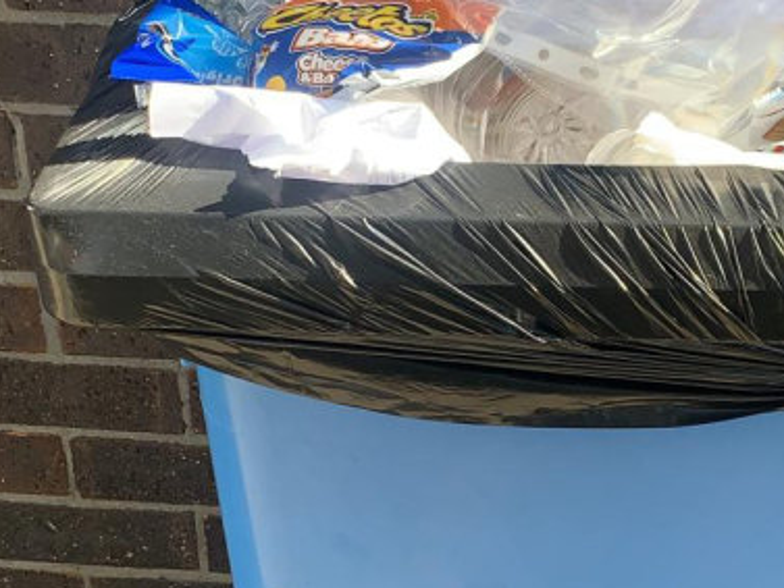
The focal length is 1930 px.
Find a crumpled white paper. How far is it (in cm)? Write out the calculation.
Position in the image: (306, 134)
Edges: (148, 109), (468, 158)
Apparent size = √((468 − 148)² + (158 − 109)²) = 324 px
True size ≈ 18.1 cm
Distance = focal length × true size ÷ apparent size = 1930 × 18.1 ÷ 324 = 107.8 cm
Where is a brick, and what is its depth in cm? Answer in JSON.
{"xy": [63, 395], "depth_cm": 176.8}
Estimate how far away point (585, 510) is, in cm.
118.6
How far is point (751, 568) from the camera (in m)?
1.202
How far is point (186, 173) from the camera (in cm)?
108.4
